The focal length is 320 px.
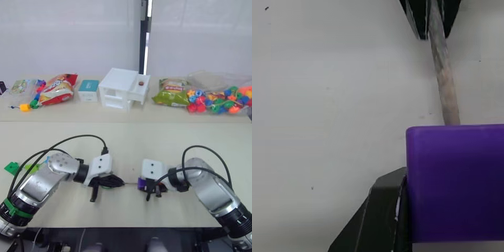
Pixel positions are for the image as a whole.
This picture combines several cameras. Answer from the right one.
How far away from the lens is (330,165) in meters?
0.109

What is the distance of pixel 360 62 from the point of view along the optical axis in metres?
0.116

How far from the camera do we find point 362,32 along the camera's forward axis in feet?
0.389

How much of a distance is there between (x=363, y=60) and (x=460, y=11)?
0.128 ft

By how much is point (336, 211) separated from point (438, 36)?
64 mm

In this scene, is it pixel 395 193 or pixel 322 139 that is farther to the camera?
pixel 322 139

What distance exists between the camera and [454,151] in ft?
0.256

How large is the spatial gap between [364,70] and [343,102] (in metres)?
0.014

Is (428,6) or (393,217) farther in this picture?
(428,6)

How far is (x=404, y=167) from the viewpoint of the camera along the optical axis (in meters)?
0.096

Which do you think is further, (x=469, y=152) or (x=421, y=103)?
(x=421, y=103)

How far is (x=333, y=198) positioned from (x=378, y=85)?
0.041m

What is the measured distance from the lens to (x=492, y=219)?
0.235ft

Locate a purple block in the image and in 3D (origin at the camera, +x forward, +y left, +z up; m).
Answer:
(464, 180), at (0.076, -0.021, -0.013)

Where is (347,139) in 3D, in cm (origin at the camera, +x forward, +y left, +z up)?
(11.1, 1.0, -0.5)

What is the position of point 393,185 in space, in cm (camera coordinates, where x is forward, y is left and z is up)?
(7.9, -0.4, -1.5)

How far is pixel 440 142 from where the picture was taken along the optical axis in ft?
0.260

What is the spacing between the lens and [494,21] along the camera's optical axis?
0.113 meters
